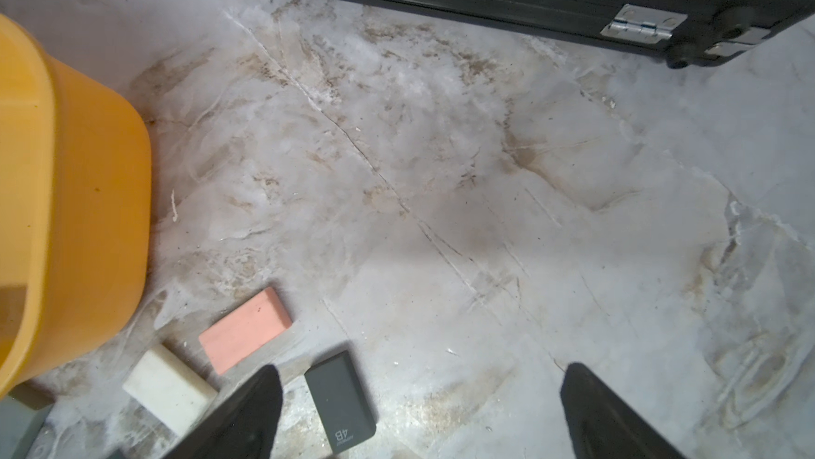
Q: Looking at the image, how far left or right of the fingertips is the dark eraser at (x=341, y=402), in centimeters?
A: left by 4.6 centimeters
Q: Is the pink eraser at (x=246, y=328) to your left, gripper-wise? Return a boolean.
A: true
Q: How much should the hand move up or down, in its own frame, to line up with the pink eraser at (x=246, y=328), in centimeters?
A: down by 4.9 centimeters
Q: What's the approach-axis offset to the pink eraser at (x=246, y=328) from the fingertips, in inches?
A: about 2.6 inches
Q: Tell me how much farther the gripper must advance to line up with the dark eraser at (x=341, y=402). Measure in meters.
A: about 0.046 meters
